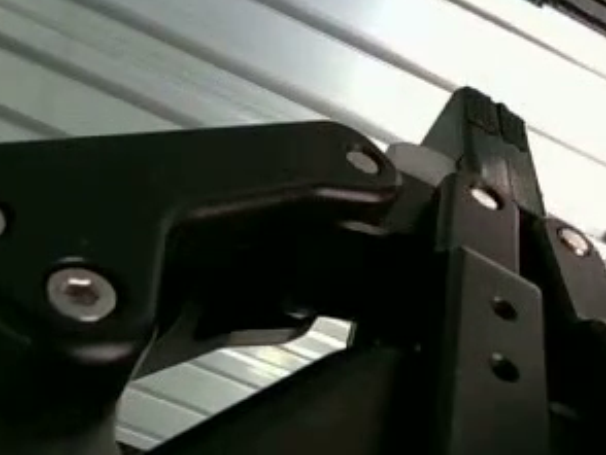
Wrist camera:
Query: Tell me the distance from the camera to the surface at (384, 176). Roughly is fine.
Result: 11 centimetres.
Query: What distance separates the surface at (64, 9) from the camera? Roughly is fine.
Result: 39 centimetres.
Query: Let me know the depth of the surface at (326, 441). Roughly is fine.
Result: 8 centimetres.
